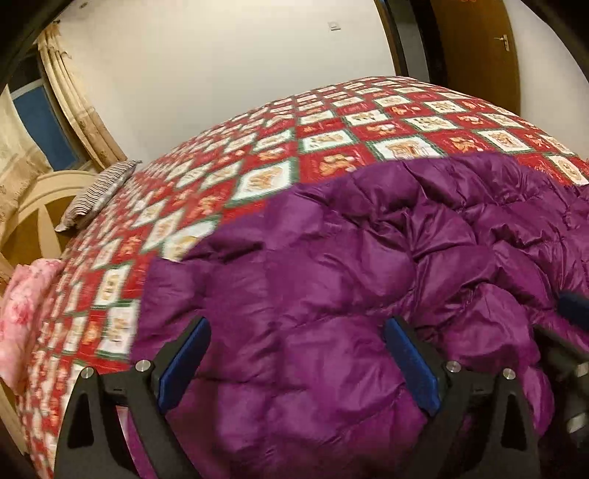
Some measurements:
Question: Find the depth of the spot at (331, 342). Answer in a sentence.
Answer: The distance between the lens and the spot at (331, 342) is 10 centimeters.

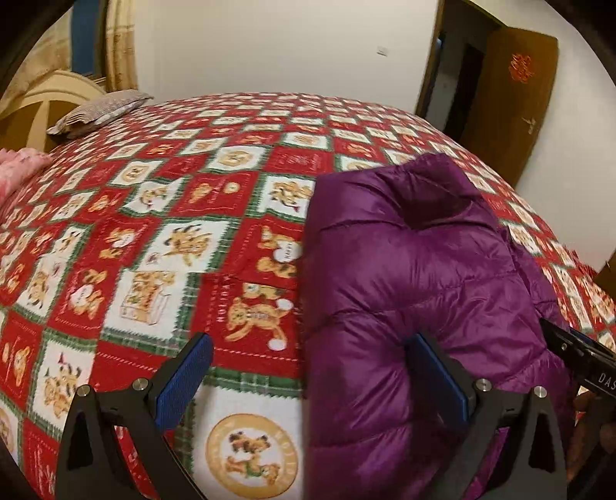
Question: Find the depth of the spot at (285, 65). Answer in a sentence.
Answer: The distance between the lens and the spot at (285, 65) is 135 centimeters.

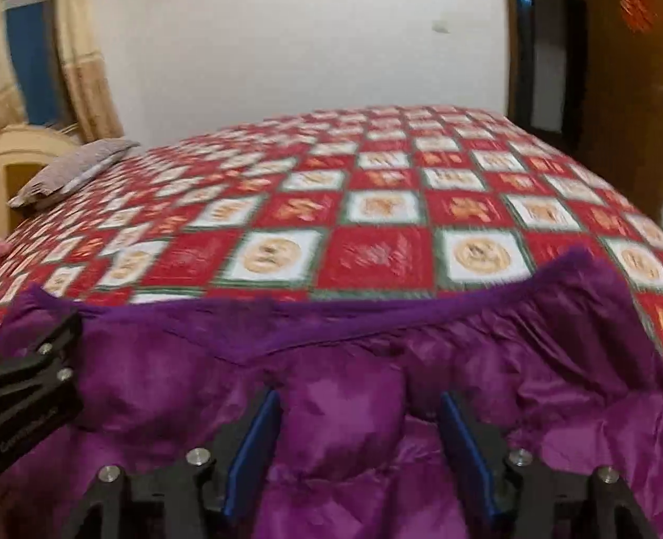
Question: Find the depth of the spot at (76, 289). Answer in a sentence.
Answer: The distance between the lens and the spot at (76, 289) is 33 centimeters.

